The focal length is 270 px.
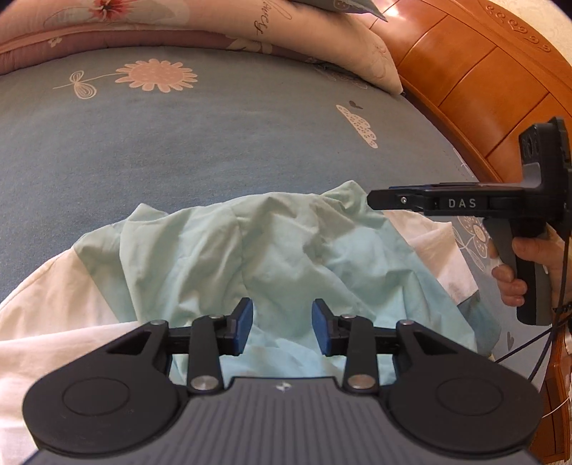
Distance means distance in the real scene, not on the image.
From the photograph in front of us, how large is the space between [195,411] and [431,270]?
334mm

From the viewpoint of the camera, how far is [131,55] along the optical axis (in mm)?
369

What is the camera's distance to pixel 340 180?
0.358 metres

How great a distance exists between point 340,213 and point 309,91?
0.387 m

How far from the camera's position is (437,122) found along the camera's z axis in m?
0.776

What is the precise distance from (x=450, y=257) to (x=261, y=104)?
389 millimetres

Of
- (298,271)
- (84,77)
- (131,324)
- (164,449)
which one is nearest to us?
(164,449)

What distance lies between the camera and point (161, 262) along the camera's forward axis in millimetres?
169

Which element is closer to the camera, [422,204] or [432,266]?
[422,204]

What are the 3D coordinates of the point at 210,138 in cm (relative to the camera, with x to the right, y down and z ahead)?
(-9.2, -13.0, 30.9)

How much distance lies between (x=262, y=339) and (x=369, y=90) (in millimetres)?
810

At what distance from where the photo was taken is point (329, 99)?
1.707 feet

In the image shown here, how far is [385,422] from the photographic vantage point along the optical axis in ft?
0.146

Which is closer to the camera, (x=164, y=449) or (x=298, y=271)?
(x=164, y=449)

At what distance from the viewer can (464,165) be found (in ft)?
2.315

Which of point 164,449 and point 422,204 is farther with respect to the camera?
point 422,204

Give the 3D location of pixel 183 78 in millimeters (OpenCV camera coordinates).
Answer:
(-173, -284, 375)

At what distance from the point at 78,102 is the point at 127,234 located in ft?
0.898

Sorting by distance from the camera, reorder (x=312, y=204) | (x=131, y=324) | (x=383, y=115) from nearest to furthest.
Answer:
(x=131, y=324)
(x=312, y=204)
(x=383, y=115)

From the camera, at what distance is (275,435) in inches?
1.66

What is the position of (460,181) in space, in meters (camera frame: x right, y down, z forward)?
(0.486, -0.168, 0.601)

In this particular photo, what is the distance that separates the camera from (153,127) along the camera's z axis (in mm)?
282

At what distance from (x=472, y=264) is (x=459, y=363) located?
46.4 centimetres
